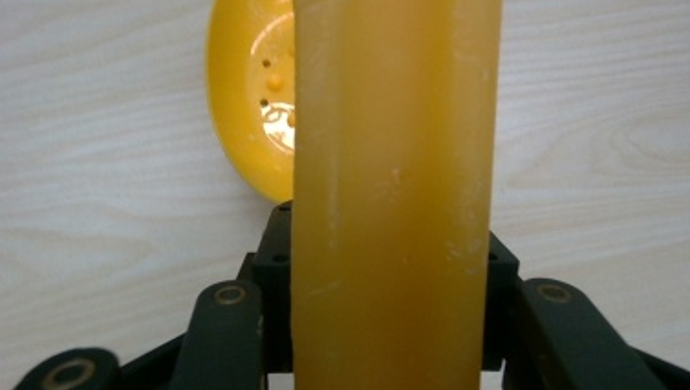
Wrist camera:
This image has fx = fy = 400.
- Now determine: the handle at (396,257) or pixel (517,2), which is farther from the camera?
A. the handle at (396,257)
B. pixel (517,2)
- B
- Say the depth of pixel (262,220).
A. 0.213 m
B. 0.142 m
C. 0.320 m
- A
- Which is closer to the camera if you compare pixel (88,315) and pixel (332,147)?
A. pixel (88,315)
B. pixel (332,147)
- B
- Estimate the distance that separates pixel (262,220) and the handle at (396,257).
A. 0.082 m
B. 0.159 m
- B
